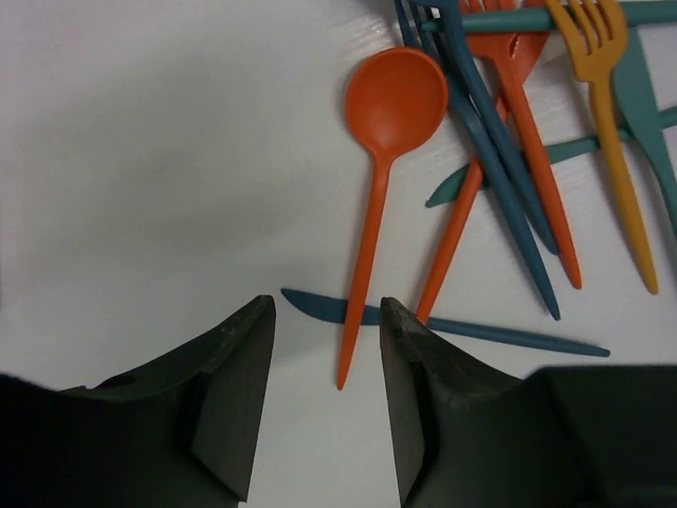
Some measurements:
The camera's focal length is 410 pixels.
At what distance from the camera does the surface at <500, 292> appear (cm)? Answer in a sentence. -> The surface at <500, 292> sits 21.8 cm from the camera.
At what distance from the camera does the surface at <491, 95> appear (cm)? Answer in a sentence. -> The surface at <491, 95> sits 17.2 cm from the camera.
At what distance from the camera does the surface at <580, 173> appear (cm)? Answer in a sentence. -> The surface at <580, 173> sits 19.2 cm from the camera.
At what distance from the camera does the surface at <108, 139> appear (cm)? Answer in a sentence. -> The surface at <108, 139> sits 17.4 cm from the camera.
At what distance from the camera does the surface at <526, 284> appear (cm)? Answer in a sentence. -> The surface at <526, 284> sits 21.6 cm from the camera.
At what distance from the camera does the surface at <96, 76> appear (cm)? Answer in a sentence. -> The surface at <96, 76> sits 16.4 cm from the camera.
